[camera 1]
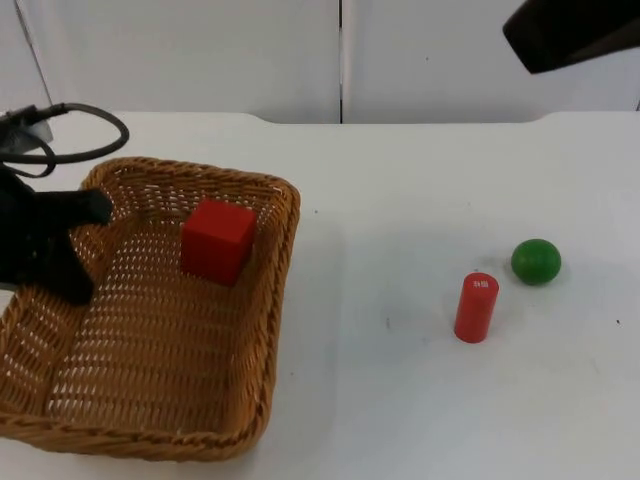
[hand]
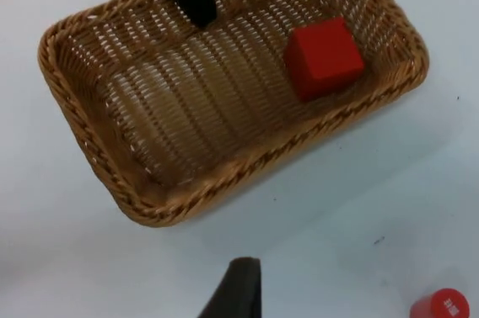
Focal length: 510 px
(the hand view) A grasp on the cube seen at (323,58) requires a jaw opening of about 0.07m.
